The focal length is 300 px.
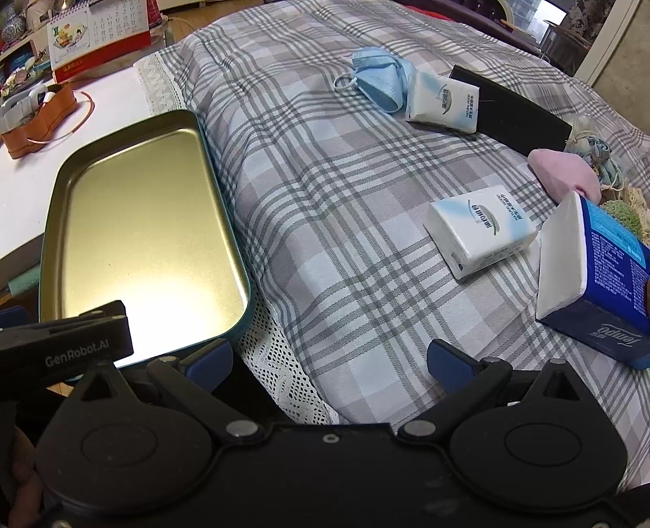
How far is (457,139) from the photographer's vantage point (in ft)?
0.878

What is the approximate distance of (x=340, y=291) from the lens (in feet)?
0.618

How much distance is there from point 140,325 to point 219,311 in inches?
2.87

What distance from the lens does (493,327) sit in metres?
0.179

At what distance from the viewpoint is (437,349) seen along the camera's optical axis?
0.121m

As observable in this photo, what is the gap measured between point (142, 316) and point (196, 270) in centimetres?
6.4

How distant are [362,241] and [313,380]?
0.098 meters

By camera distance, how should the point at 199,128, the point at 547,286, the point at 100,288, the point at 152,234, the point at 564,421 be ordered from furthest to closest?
the point at 199,128, the point at 152,234, the point at 100,288, the point at 547,286, the point at 564,421

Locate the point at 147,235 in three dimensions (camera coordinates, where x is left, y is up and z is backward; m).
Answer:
(0.181, 0.030, -0.255)

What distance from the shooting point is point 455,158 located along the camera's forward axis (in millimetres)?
250

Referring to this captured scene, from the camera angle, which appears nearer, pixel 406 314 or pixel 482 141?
pixel 406 314

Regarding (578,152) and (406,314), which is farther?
(578,152)

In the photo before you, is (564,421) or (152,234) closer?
(564,421)

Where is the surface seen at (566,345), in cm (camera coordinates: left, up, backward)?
(-17.6, -5.9, -17.3)

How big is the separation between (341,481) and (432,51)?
0.467 metres

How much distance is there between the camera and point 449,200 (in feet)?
0.623

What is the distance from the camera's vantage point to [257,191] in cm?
23.5

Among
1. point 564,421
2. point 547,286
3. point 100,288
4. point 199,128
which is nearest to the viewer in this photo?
point 564,421

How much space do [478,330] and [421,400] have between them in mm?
59

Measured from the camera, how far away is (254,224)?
0.236m

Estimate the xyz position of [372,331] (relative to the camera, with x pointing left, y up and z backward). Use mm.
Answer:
(-23, -38, -179)

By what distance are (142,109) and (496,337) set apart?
547 mm

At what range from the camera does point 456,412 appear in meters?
0.061
